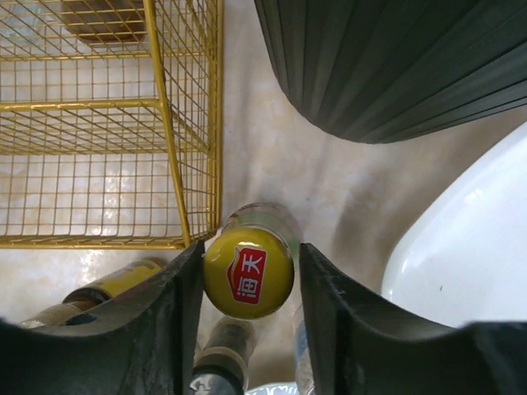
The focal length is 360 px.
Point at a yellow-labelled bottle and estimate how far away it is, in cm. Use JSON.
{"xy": [249, 258], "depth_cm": 12.5}
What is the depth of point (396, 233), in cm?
30.8
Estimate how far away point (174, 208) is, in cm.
31.7
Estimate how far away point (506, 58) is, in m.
0.093
